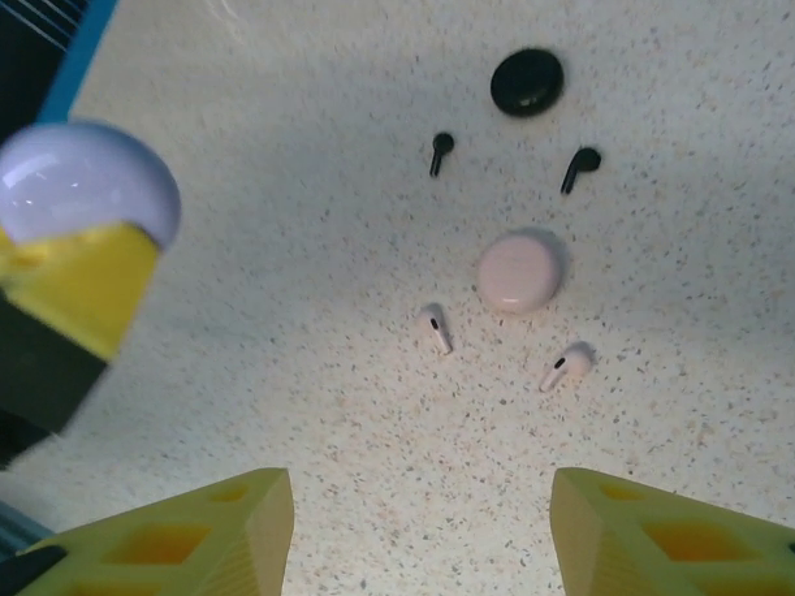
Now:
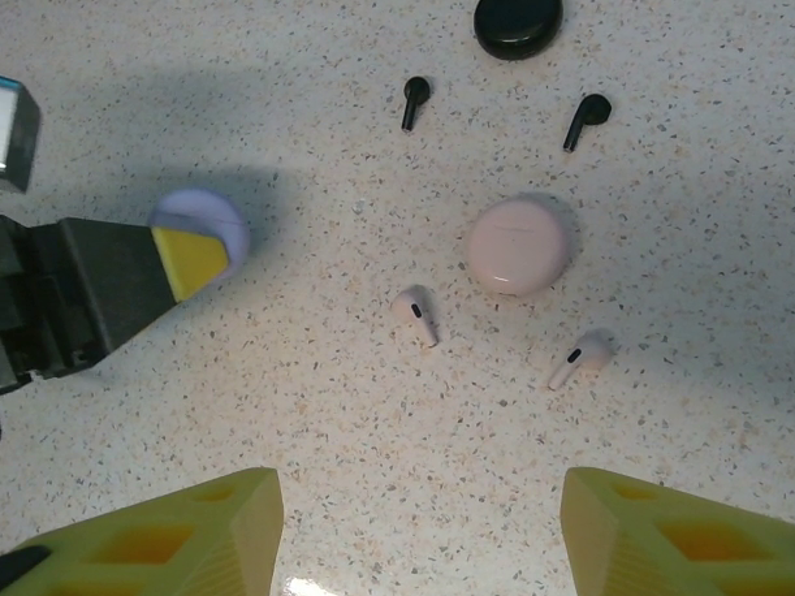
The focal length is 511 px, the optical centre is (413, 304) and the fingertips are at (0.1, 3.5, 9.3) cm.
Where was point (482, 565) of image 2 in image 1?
[480, 534]
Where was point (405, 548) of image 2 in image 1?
[418, 518]
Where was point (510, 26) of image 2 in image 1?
[520, 90]
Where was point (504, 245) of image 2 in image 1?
[506, 272]
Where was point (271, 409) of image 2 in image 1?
[316, 402]
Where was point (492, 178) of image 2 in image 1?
[502, 216]
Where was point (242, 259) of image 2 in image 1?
[298, 280]
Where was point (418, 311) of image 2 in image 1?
[435, 324]
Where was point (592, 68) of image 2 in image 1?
[588, 124]
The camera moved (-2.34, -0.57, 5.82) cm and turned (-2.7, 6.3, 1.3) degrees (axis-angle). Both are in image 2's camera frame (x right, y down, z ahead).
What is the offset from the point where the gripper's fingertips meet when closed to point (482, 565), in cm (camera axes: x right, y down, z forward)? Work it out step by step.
Same point in image 1: (480, 534)
Lens distortion: small
With the camera's turn undone = (480, 534) rotated by (2.7, -6.3, -1.3) degrees = (427, 503)
Parallax in y = 503 - 565 = -62 px
Pixels from centre = 503 - 304 = 199 px
Depth = (focal length * move down - pixels from centre * move ahead) / parallax = (511 * (-0.57) - 199 * 5.82) / (-62) = (-291.27 - 1158.18) / (-62) = -1449.45 / (-62) = 23.4 cm
Right of the camera: about 3.2 cm
Down from the camera: about 12.1 cm
Offset = (right, down, depth) - fingertips = (3.2, 12.1, 23.4) - (0.1, 3.5, 9.3) = (3.1, 8.6, 14.1) cm
Between the fingers? no
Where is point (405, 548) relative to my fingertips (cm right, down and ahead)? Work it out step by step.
Same point in image 1: (418, 518)
Lens distortion: small
With the camera's turn undone = (418, 518) rotated by (2.7, -6.3, -1.3) degrees = (367, 492)
Parallax in y = 492 - 548 = -56 px
Pixels from centre = 492 - 304 = 188 px
Depth = (focal length * move down - pixels from centre * move ahead) / parallax = (511 * (-0.57) - 188 * 5.82) / (-56) = (-291.27 - 1094.16) / (-56) = -1385.43 / (-56) = 24.7 cm
Right of the camera = (x - centre x) * depth / focal length = (405 - 413) * 24.7 / 511 = -0.4 cm
Down from the camera = (y - centre y) * depth / focal length = (548 - 304) * 24.7 / 511 = 11.8 cm
Offset = (right, down, depth) - fingertips = (-0.4, 11.8, 24.7) - (0.1, 3.5, 9.3) = (-0.5, 8.3, 15.4) cm
Between the fingers? no
